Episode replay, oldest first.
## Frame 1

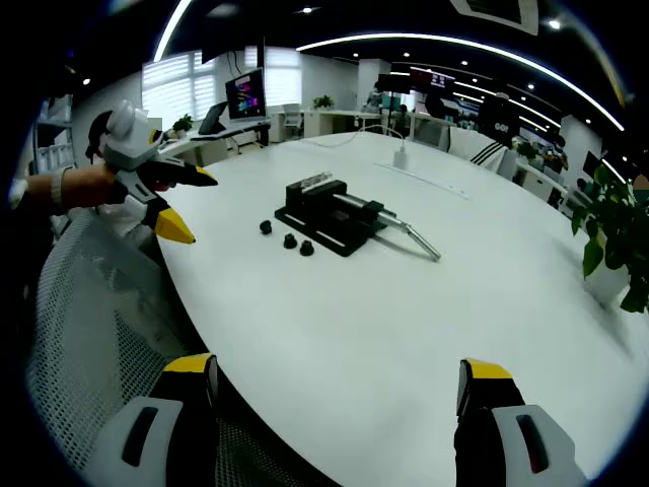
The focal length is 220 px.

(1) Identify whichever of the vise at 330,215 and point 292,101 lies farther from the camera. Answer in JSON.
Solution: {"value": "point 292,101"}
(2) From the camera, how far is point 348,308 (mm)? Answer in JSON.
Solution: {"value_mm": 205}
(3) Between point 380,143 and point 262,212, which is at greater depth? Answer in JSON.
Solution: {"value": "point 380,143"}
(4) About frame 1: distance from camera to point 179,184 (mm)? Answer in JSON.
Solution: {"value_mm": 474}
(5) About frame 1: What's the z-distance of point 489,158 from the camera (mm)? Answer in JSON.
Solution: {"value_mm": 804}
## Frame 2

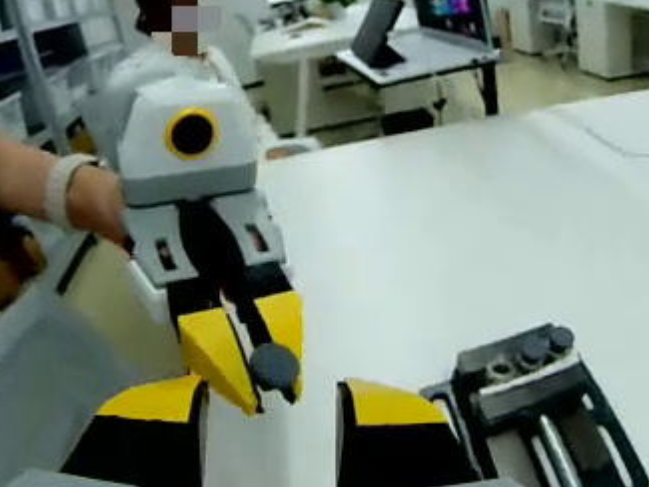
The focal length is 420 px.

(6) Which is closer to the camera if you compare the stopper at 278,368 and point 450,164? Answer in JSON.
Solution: {"value": "stopper at 278,368"}
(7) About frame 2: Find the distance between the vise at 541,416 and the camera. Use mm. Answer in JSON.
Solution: {"value_mm": 232}
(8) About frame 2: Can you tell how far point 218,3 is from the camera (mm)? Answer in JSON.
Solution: {"value_mm": 3853}
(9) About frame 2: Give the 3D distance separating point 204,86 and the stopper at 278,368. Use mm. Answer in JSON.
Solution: {"value_mm": 139}
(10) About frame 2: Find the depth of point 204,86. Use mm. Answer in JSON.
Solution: {"value_mm": 195}
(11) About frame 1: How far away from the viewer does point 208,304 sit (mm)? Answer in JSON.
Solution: {"value_mm": 198}
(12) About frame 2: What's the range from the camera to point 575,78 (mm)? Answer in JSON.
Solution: {"value_mm": 3138}
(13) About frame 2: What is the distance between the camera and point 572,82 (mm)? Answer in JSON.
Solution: {"value_mm": 3078}
